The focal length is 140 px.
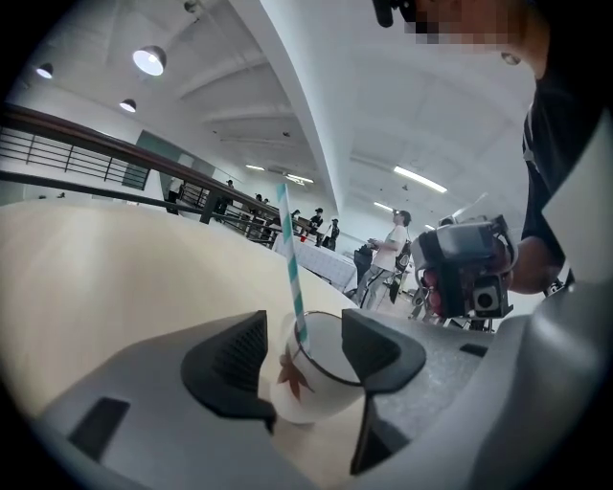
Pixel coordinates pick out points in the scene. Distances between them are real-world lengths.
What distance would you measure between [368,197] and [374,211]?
0.704 metres

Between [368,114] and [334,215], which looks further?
[334,215]

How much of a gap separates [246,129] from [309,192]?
11.563ft

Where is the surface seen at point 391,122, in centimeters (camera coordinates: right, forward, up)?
(175.5, 221.7, 250.0)

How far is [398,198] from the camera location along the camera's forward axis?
5115 millimetres

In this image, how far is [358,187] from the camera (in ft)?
19.287

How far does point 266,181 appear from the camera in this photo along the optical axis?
6.139 meters

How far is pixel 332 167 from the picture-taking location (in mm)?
2793

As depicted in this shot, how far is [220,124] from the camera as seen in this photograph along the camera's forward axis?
160.67 inches

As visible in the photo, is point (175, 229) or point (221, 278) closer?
point (221, 278)

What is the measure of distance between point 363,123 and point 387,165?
1.560 metres

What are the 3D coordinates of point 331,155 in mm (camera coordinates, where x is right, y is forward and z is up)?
(477, 2445, 1652)

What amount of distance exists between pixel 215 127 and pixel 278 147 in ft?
9.610

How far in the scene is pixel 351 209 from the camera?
6.203 m

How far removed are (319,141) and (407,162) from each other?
295.8 cm

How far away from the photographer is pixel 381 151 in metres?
3.249

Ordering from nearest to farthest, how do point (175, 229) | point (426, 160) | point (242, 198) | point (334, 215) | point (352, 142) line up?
point (175, 229), point (242, 198), point (426, 160), point (352, 142), point (334, 215)

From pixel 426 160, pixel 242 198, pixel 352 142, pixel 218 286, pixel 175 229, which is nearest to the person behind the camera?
pixel 218 286

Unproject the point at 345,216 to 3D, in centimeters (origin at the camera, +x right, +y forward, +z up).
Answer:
(171.8, 621.1, 118.4)

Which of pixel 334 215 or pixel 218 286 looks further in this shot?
pixel 334 215

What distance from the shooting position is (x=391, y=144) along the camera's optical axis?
283.3cm

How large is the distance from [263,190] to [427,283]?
6.801 meters

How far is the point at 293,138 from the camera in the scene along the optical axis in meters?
3.993
